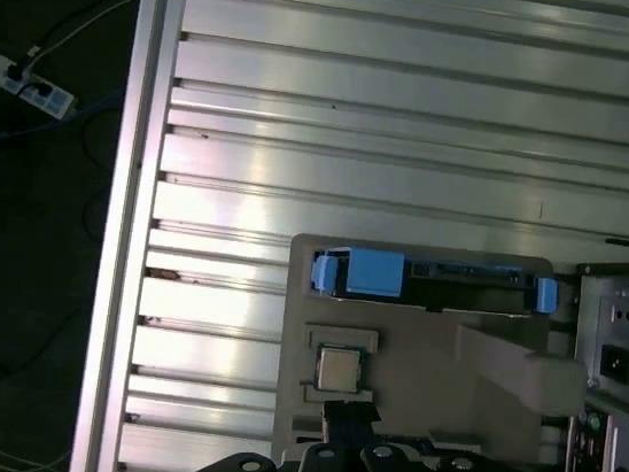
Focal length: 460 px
- Is the camera more than 70 centimetres away from the spot at pixel column 56, row 180?
- yes
- is the spot at pixel column 2, row 347 more distant from the lens than the spot at pixel column 172, row 22
- yes
- What's the range from the camera to the spot at pixel column 77, row 165? Reply in plain English.
- I'd say 120.3 centimetres.
